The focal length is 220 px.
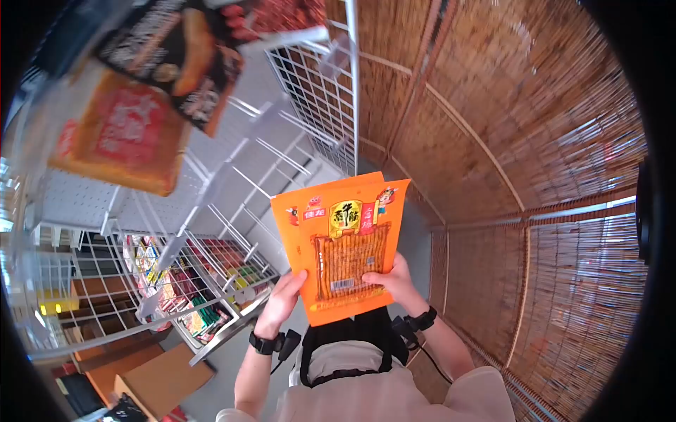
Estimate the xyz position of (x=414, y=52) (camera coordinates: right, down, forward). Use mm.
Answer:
(237, -417, 418)

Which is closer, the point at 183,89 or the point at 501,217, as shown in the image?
the point at 183,89

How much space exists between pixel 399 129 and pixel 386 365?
85.5 cm

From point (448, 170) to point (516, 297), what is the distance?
532 mm

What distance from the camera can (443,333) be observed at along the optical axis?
0.34 meters

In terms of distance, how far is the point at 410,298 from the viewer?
37.3 cm

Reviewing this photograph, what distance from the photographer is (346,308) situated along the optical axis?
39.1 centimetres

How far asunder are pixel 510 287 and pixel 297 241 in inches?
27.40

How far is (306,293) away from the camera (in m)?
0.36

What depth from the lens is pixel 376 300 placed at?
1.327 ft

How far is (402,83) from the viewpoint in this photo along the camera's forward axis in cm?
56.6

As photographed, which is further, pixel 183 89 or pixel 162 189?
pixel 162 189

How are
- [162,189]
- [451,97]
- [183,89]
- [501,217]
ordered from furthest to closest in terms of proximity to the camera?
1. [501,217]
2. [451,97]
3. [162,189]
4. [183,89]

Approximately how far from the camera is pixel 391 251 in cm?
37.8

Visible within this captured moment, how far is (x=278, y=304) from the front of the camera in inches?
12.74

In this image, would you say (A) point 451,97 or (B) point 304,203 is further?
(A) point 451,97

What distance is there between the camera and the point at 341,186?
28.9 cm

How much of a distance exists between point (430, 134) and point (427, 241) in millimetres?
1046

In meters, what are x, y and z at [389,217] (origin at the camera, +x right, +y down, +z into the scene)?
(0.107, 0.010, 0.345)

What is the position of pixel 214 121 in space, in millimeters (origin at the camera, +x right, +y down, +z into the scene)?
(-164, -134, 273)

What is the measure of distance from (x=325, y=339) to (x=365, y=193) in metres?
0.49

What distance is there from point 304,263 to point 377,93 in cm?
66.7

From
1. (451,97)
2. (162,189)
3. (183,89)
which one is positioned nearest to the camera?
(183,89)
